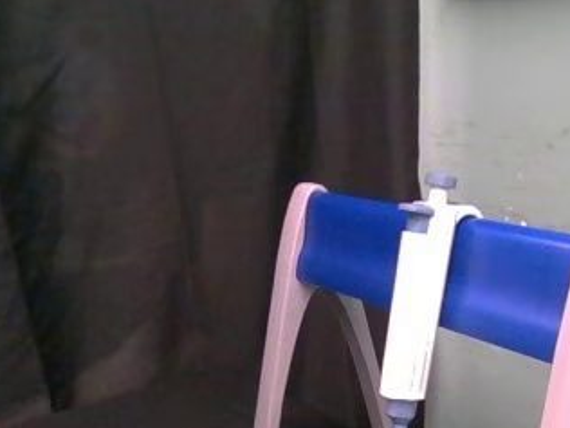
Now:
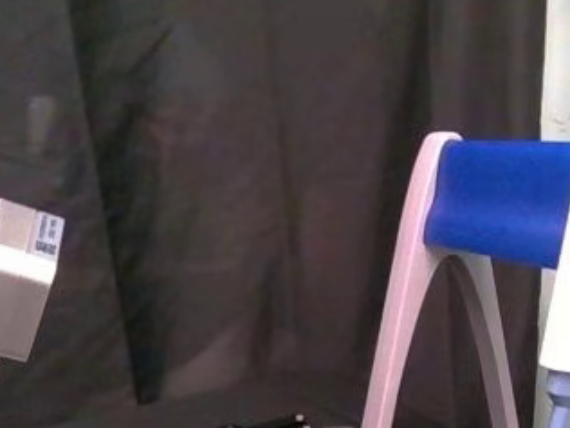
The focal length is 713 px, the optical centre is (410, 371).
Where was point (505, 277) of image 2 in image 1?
hidden
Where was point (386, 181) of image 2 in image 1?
[278, 195]
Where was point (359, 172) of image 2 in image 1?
[252, 188]
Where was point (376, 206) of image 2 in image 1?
[269, 218]
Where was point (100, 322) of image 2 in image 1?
[11, 338]
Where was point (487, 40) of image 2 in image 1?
[366, 65]
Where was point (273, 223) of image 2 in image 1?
[173, 237]
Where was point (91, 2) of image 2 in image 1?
out of view
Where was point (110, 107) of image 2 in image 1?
[10, 141]
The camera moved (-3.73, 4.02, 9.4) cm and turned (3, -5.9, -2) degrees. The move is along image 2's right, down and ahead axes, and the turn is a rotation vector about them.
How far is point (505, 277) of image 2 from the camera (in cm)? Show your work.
Same point in image 1: hidden, so can't triangulate
Estimated depth ~ 89.7 cm
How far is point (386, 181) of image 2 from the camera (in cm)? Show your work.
Same point in image 1: (278, 195)
Lens distortion: small
With the camera's turn undone = (278, 195) rotated by (-3, 5.9, 2) degrees = (359, 233)
Parallax in y = 233 - 181 = 52 px
Pixels from centre = 233 - 371 = -138 px
Depth = (focal length * move down - pixels from centre * move ahead) / parallax = (713 * 4.02 - (-138) * 9.4) / 52 = (2866.26 - (-1297.2)) / 52 = 4163.46 / 52 = 80.1 cm
